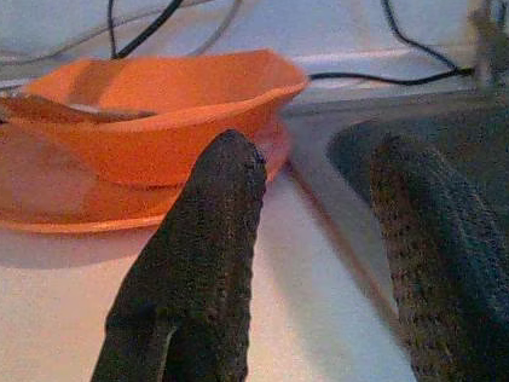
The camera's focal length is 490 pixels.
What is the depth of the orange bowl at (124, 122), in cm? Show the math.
True size ≈ 12.6 cm
Endpoints: (22, 128), (275, 114)
Apparent size = √((275 - 22)² + (128 - 114)²) = 253 px
Depth = focal length × true size / apparent size = 490 × 12.6 / 253 = 24.4 cm
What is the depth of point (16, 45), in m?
0.45
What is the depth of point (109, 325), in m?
0.06
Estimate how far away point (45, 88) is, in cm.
33.3
